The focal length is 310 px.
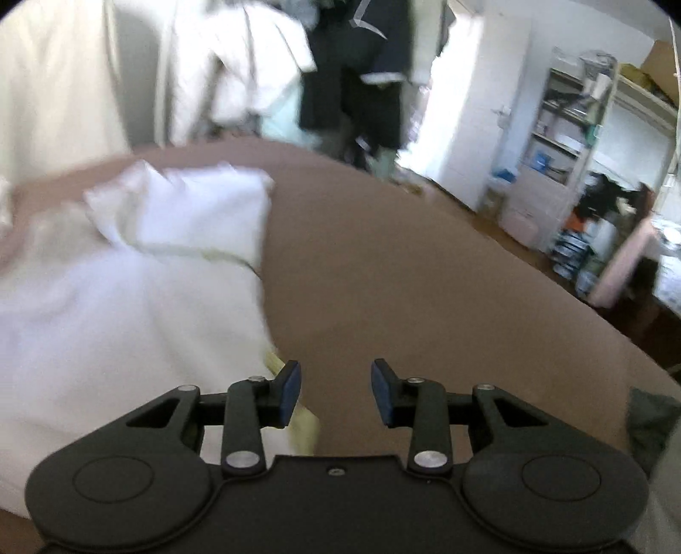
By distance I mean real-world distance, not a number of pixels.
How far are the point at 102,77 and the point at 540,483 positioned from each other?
3.524 ft

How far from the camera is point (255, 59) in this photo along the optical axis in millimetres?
952

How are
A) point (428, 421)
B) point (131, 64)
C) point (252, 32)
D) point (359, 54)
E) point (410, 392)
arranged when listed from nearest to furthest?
point (428, 421)
point (410, 392)
point (131, 64)
point (252, 32)
point (359, 54)

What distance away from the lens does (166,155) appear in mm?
639

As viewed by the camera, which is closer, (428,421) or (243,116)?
(428,421)

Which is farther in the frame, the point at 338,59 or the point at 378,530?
the point at 338,59

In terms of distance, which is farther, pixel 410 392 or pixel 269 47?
pixel 269 47

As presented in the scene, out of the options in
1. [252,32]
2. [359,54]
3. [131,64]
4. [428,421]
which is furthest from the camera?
[359,54]

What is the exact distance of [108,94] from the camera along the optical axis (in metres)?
0.619

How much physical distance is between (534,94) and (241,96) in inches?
140.91

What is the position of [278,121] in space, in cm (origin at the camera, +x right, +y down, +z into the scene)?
(-25.6, -65.6, 121.2)

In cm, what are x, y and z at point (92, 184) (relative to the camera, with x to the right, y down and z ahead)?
(-47.9, -19.0, 46.6)

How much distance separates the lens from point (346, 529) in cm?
3.8

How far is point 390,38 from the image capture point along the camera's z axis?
120.9cm

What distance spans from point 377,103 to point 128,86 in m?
1.403

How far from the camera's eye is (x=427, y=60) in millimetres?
1421

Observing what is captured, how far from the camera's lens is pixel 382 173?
211.3 centimetres

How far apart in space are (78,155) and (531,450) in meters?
1.032

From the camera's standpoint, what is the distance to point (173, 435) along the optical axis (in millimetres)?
58

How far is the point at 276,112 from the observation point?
3.903ft

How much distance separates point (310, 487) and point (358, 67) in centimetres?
158.1

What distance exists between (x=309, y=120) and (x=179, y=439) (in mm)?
1350

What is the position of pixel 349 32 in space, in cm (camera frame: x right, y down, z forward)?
(4.5, -111.2, 114.1)
